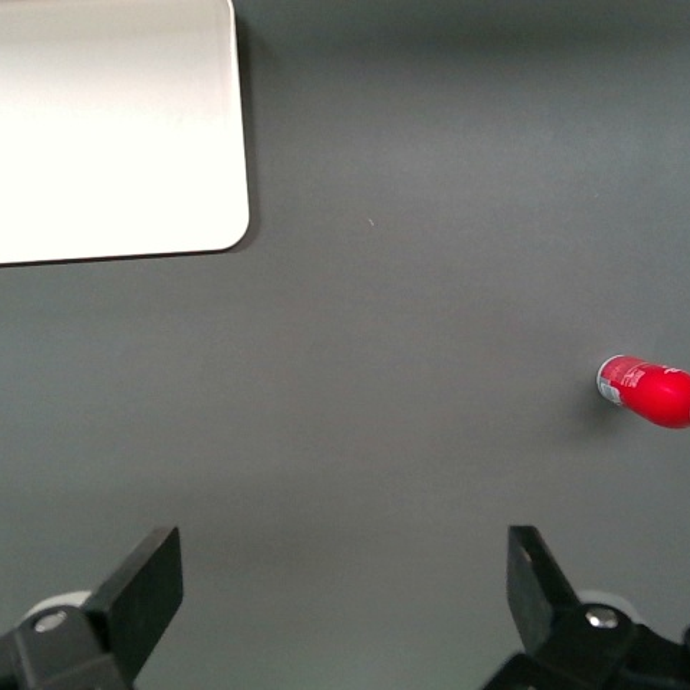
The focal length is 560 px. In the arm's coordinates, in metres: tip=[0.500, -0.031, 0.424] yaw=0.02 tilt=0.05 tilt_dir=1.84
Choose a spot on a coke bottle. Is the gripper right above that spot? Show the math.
Coke bottle: pixel (663, 396)
Spot straight below the gripper: (371, 365)
Offset right in the image ≈ 0.240 m
Offset up in the image ≈ -0.016 m
Image right, in the arm's axes = (cos(yaw), sin(yaw)) = (cos(0.02), sin(0.02)) = (1.000, 0.020)
Image up, in the arm's axes = (-sin(yaw), cos(yaw)) = (-0.020, 1.000)
Move = offset right · image right + offset up · image up = 0.240 · (1.000, 0.020) + (-0.016) · (-0.020, 1.000) = (0.240, -0.011) m
Target = tip + move = (0.500, -0.031) + (0.240, -0.011) = (0.740, -0.042) m
Length of the move = √(0.240² + (-0.011)²) = 0.240 m
Lined up (within 0.02 m)? 0.240 ≥ 0.02, so no
